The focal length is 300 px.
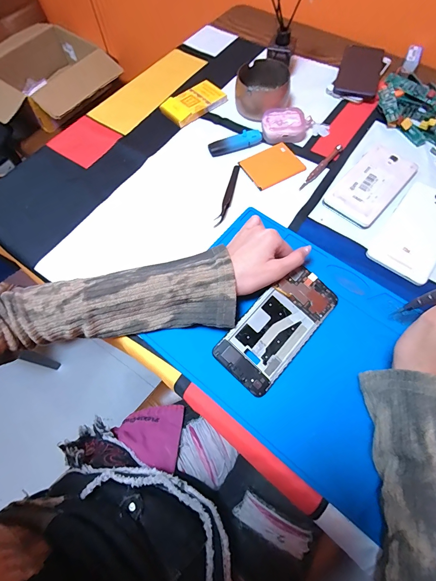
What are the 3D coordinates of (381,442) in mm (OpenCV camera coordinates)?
(147, 136, 268)

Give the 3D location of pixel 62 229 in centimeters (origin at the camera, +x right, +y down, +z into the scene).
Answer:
(-21.6, -8.5, 41.4)

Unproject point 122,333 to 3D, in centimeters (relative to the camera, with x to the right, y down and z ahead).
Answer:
(-10.8, 4.9, 33.7)

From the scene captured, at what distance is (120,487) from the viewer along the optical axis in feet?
1.256

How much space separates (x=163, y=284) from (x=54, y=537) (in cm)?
27.8

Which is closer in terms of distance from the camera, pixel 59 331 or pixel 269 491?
pixel 59 331

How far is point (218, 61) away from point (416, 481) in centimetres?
70.8

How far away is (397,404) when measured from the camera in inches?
10.35

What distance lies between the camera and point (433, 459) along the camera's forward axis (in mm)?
237

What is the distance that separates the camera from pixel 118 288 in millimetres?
321

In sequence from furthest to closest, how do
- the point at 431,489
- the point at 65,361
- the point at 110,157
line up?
the point at 65,361 > the point at 110,157 > the point at 431,489

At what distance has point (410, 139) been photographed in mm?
461

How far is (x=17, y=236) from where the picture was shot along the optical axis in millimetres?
415

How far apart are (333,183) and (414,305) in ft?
0.697

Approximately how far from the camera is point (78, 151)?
474 mm

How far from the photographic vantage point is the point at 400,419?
10.20 inches

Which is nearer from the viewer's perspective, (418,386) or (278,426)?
(418,386)

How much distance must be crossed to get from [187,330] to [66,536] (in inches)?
9.39

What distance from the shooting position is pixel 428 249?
37.5 cm

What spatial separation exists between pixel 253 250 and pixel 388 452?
0.227 m

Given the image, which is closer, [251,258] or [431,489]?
[431,489]

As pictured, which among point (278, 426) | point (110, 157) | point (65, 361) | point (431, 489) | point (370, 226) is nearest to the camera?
point (431, 489)

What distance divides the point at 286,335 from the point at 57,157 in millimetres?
443
